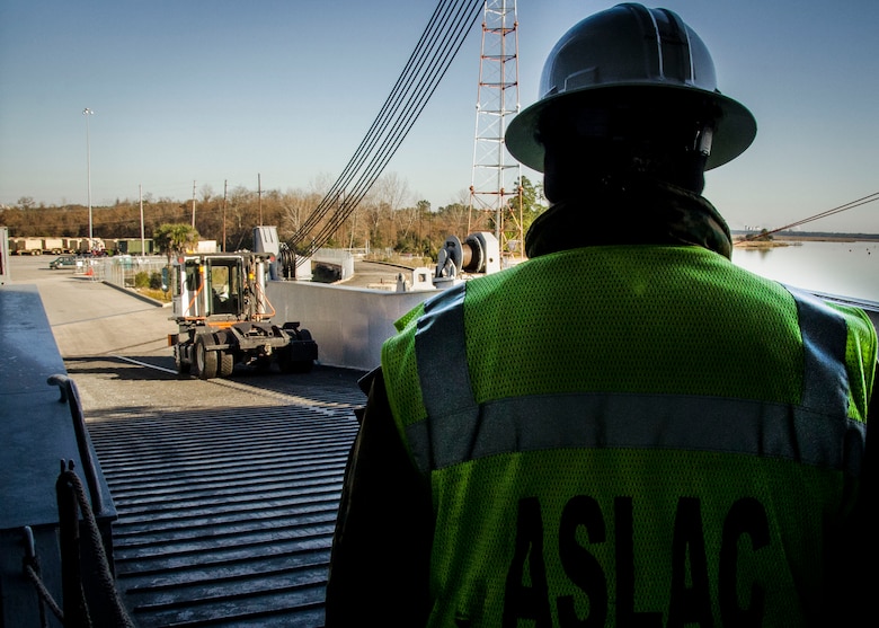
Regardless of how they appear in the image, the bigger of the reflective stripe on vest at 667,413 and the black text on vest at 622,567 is the reflective stripe on vest.
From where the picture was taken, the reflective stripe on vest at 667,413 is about 118.2 cm away.
